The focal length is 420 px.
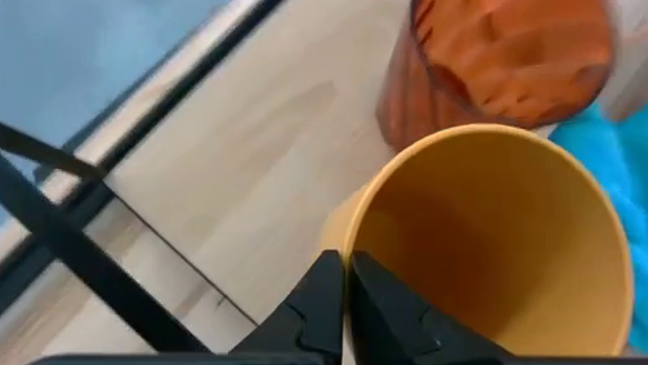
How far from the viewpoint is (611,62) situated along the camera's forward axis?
172mm

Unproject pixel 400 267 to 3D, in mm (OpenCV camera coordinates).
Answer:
(32, 37, 178)

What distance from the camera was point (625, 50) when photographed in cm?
36.3

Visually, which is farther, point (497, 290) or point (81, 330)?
point (81, 330)

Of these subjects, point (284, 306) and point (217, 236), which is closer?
point (284, 306)

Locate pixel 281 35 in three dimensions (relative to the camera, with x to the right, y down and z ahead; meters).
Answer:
(-0.029, -0.099, 0.284)

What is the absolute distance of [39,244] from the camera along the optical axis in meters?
0.282

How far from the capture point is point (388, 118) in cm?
25.1

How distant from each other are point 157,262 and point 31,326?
0.096 meters

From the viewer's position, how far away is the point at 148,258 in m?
0.295

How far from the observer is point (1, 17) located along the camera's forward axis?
1132 millimetres

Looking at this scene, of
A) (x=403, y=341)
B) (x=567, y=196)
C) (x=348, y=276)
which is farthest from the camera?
(x=567, y=196)

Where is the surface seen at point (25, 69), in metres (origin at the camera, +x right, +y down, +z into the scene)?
(-0.811, -0.308, 1.114)

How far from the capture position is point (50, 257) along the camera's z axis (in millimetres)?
282

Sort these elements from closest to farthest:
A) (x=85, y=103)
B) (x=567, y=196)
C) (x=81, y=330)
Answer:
1. (x=567, y=196)
2. (x=81, y=330)
3. (x=85, y=103)

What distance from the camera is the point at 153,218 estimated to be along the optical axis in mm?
256

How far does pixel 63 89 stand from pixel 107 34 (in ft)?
0.640

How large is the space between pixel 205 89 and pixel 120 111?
74 millimetres

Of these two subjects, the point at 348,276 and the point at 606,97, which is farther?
the point at 606,97

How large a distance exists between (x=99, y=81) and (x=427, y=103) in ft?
3.844

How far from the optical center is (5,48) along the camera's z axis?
1.118 m

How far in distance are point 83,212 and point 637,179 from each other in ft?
1.315

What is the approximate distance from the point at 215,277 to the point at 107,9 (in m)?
1.196
